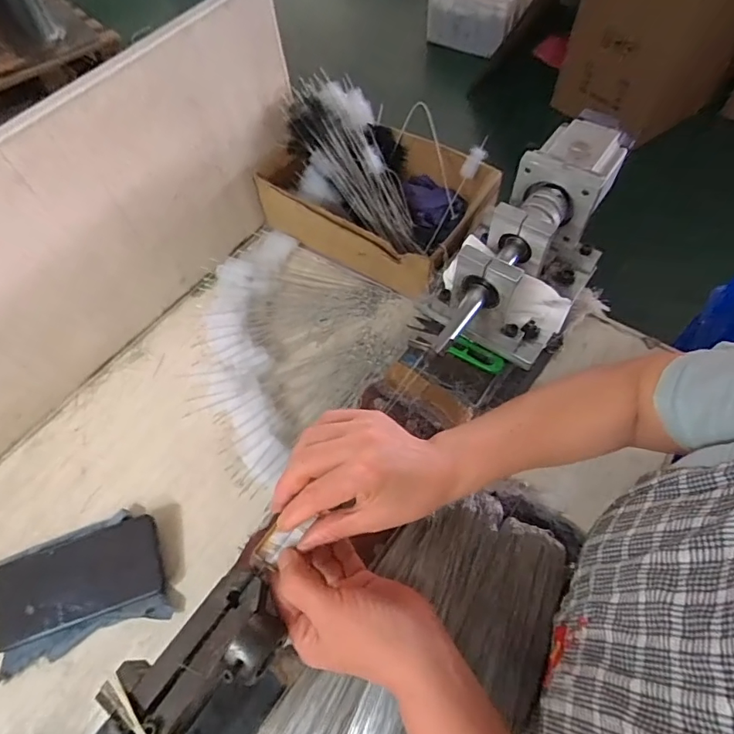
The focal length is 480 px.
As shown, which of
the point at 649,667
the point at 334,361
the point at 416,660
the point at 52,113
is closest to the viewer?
the point at 649,667

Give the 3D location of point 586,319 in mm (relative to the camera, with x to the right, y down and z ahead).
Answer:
(276, -60, 603)

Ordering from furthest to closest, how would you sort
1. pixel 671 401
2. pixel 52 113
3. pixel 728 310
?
pixel 728 310 > pixel 52 113 > pixel 671 401

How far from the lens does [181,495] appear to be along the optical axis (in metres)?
0.526

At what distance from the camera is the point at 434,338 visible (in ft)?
1.815

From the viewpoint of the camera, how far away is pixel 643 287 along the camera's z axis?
187.5cm

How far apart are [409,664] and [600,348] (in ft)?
1.469

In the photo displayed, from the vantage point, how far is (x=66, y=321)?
0.544 metres

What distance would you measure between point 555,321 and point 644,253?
163.4 cm

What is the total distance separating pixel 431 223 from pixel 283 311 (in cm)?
24.3

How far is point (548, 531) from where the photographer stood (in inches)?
18.28

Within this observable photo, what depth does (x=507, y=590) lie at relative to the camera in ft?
1.428

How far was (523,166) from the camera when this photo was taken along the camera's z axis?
0.506 m

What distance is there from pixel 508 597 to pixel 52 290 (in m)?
0.552

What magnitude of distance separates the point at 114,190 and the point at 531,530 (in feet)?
1.818

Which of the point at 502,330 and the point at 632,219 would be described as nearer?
the point at 502,330

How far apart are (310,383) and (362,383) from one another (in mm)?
64

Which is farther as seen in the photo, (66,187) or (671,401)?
(66,187)

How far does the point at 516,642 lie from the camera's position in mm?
417

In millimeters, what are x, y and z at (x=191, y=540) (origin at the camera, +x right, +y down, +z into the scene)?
(-184, 183, 505)

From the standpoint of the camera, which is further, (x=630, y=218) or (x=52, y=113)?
(x=630, y=218)

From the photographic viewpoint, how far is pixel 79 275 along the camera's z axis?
0.527 metres

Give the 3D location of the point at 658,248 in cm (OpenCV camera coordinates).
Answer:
(110.0, -44.7, 180.6)
